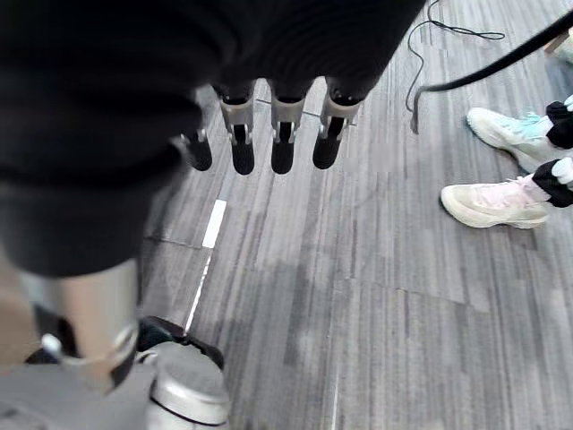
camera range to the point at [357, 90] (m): 0.102
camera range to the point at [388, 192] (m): 0.691
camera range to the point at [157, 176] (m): 0.063
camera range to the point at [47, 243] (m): 0.058
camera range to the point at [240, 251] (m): 0.601
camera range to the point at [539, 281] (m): 0.649
